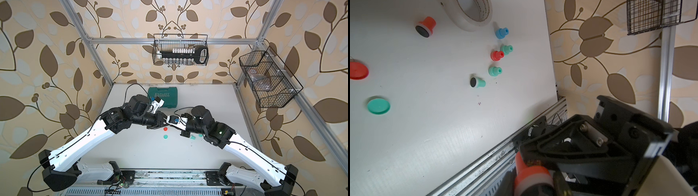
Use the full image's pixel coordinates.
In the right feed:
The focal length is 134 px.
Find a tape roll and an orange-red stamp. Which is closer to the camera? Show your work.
Tape roll: at (472, 3), depth ≈ 34.6 cm
Orange-red stamp: at (532, 182), depth ≈ 7.7 cm
Comparison: 7.7 < 34.6
Closer to the camera: orange-red stamp
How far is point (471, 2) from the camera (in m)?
0.345
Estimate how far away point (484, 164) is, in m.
0.388
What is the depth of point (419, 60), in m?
0.272
